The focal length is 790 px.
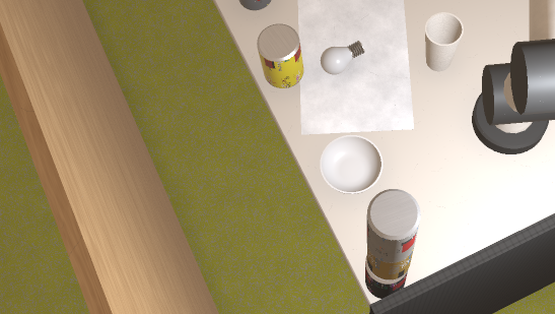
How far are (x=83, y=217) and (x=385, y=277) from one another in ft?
1.593

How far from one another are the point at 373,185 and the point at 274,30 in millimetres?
317

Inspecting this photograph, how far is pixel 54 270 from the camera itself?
6.821ft

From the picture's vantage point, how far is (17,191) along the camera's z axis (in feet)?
7.128

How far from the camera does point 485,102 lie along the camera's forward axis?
1.308 m

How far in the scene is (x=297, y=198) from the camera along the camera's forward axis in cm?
208.5

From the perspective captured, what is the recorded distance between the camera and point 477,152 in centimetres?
137.1

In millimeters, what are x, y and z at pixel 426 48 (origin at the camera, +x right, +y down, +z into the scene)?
(262, -191, 1386)

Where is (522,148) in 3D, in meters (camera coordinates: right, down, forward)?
(0.418, -0.014, 1.338)

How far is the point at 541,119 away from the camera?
4.152 ft

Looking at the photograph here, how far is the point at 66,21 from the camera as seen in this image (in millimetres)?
1653

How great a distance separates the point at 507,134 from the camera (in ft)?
4.398

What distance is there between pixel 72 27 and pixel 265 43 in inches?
21.63

